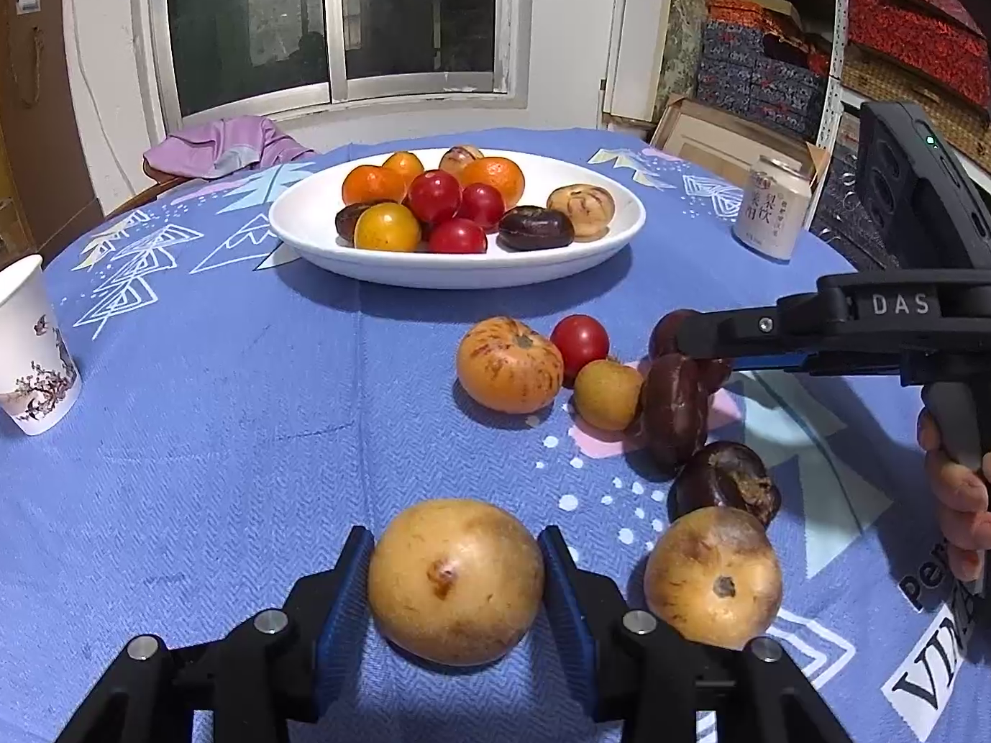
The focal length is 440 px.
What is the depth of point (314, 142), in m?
1.073
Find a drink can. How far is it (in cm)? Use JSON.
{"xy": [777, 193], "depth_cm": 26.3}
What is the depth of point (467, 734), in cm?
9.9
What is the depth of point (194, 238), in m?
0.314
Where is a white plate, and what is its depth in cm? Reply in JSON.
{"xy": [302, 216], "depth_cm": 27.4}
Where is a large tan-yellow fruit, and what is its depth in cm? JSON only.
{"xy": [454, 570], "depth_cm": 9.4}
